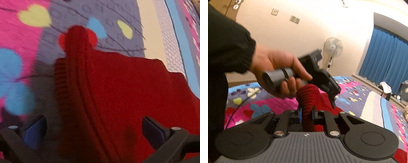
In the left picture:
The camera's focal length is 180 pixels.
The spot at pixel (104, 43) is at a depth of 27.4 cm.
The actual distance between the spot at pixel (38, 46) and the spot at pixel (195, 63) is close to 58.2 cm.
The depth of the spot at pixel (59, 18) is 22.8 cm.
